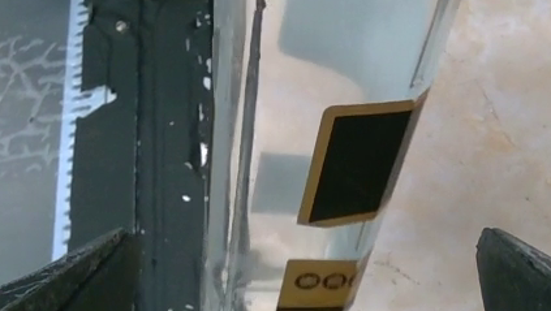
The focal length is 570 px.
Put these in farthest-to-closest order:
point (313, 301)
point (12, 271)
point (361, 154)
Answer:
point (12, 271), point (313, 301), point (361, 154)

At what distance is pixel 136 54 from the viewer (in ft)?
1.561

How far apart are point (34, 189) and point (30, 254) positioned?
0.170 feet

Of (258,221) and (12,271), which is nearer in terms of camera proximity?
(258,221)

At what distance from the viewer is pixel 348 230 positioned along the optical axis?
0.628ft

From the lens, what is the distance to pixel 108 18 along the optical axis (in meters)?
0.499

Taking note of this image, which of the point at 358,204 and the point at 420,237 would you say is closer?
the point at 358,204

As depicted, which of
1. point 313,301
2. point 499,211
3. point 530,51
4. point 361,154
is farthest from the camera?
point 530,51

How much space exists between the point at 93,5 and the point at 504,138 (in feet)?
1.191

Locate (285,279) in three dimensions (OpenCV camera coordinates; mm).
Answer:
(4, 45, 204)

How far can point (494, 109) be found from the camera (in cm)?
37.8

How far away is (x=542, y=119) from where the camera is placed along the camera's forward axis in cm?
36.6

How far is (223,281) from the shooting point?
0.681ft

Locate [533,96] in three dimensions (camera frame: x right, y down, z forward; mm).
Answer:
(178, -40, 374)

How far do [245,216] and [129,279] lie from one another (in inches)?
1.97

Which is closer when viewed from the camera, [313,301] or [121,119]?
[313,301]

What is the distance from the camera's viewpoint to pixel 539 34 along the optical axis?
1.278 feet

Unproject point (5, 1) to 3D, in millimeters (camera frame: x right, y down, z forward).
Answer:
(-247, -142, 542)

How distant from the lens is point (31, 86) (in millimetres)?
493

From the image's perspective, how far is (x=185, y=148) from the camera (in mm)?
432

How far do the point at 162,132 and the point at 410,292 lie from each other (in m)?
0.222

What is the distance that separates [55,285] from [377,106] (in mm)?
96

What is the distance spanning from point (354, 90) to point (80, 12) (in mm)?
418
